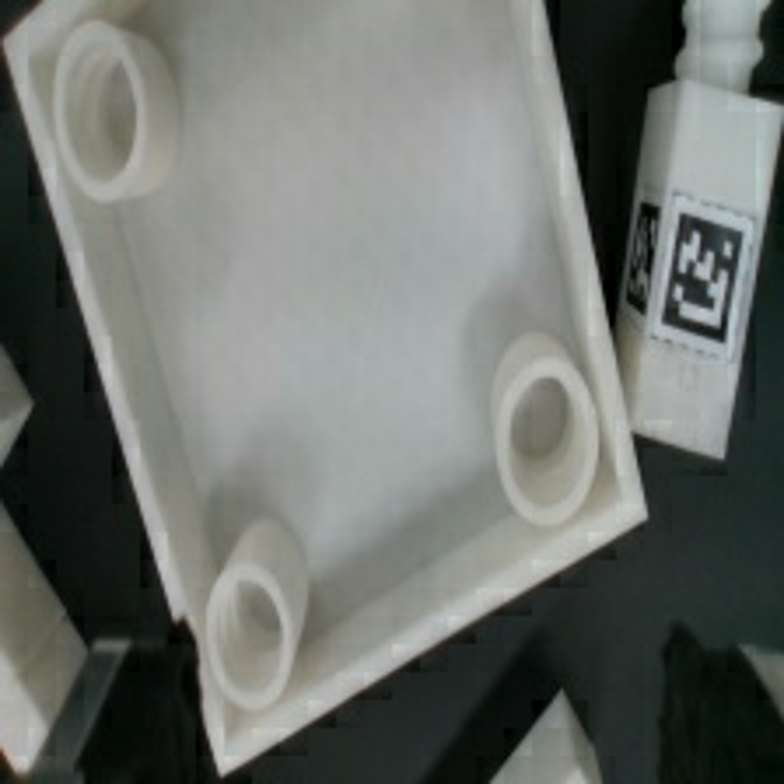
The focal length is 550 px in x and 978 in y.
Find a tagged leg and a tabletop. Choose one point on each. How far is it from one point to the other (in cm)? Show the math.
Tagged leg: at (701, 253), depth ≈ 17.1 cm
Tabletop: at (334, 334), depth ≈ 21.4 cm
Difference in the image plane ≈ 11.9 cm
Depth difference = 21.4 - 17.1 = 4.3 cm
Total distance = √(difference in the image plane² + depth difference²) = √(11.9² + 4.3²) = 12.7 cm
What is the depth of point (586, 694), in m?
0.226
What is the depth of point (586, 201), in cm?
20.1
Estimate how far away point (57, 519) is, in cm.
23.8
